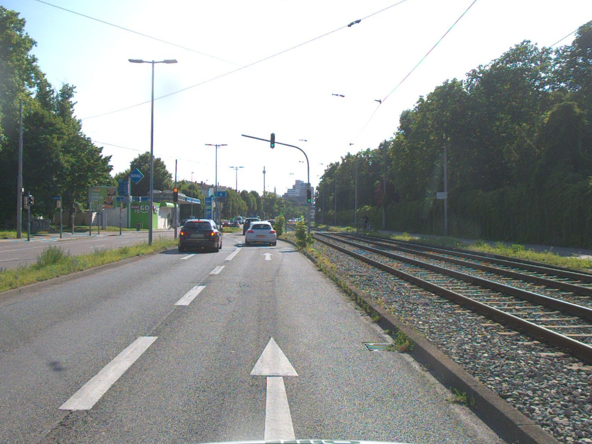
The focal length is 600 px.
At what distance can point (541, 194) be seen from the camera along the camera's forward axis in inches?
1239

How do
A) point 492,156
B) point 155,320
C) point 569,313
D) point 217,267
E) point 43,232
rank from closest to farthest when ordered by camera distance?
point 155,320 < point 569,313 < point 217,267 < point 492,156 < point 43,232

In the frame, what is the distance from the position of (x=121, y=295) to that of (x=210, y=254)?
1570cm

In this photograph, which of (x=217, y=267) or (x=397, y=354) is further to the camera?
(x=217, y=267)

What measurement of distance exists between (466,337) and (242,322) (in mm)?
3381

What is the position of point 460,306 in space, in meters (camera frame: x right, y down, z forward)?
(3.10, 1.51, 11.33)

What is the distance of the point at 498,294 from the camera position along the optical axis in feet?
42.9

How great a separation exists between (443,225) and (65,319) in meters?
42.9

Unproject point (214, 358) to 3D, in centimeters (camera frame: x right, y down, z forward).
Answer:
(-95, 151, 693)

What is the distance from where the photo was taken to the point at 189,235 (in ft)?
88.3

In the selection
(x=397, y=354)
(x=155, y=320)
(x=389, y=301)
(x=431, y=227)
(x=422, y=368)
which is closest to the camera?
(x=422, y=368)

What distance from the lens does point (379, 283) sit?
584 inches

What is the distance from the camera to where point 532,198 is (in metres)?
32.4

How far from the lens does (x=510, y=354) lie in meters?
6.97

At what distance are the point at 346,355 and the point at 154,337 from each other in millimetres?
2674

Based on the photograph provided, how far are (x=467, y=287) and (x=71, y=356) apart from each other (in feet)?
33.6

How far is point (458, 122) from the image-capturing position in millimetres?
43562

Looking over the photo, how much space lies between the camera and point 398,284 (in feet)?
49.9

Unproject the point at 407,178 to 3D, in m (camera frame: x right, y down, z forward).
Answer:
(12.41, -4.70, 67.17)

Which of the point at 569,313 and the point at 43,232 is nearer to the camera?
the point at 569,313

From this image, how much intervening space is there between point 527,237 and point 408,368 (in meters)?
29.0

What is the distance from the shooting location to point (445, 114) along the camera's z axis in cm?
4656

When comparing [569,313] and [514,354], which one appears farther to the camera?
[569,313]
